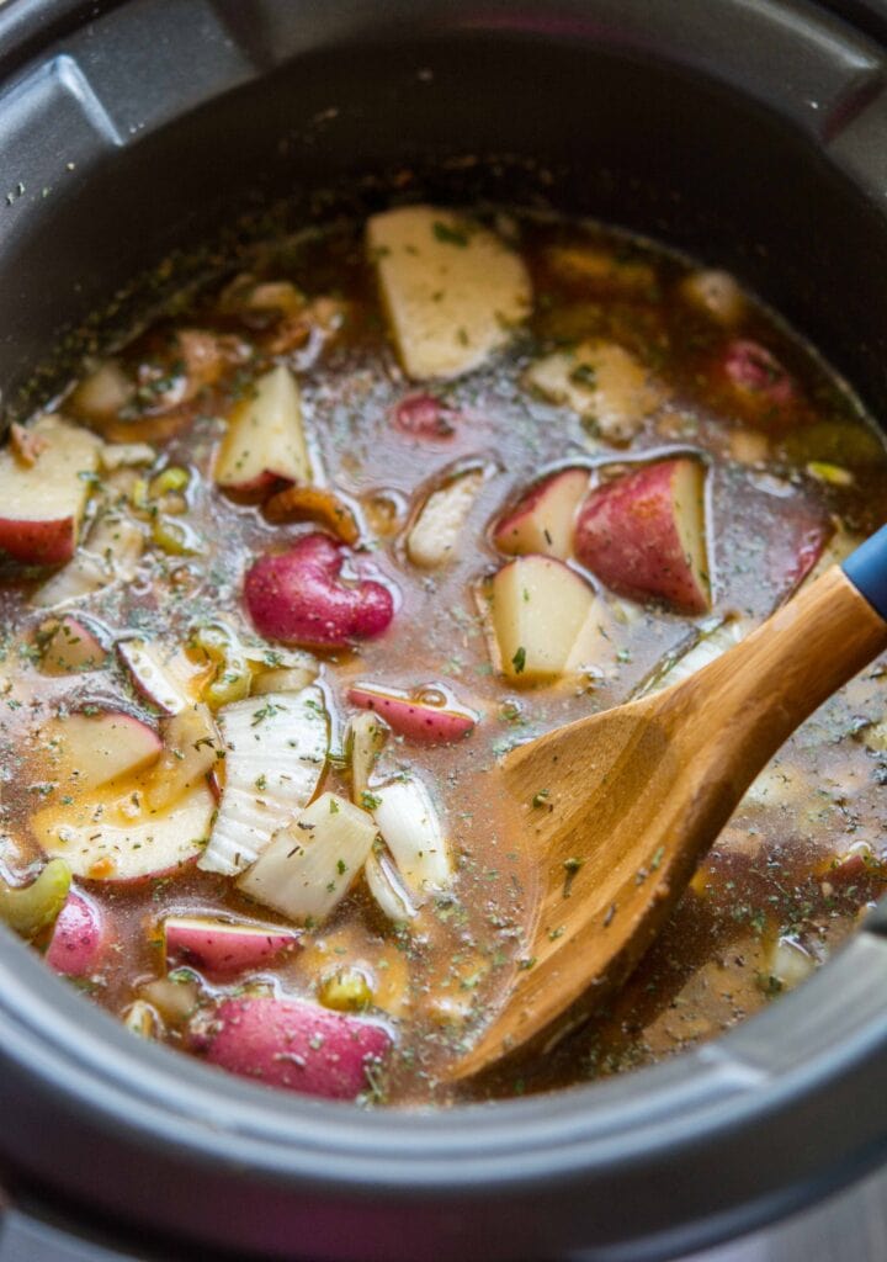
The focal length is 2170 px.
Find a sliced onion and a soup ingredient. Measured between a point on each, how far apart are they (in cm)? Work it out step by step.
Sliced onion: pixel (266, 773), depth ≈ 46.9 cm
Soup ingredient: pixel (293, 1046), depth ≈ 42.7 cm
Offset across the image ≈ 5.2 cm
Depth offset = 46.9 - 42.7 = 4.2 cm
Straight-line distance = √(offset across the image² + depth offset²) = √(5.2² + 4.2²) = 6.7 cm
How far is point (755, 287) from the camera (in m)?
0.55
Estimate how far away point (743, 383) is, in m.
0.54
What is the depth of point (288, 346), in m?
0.55
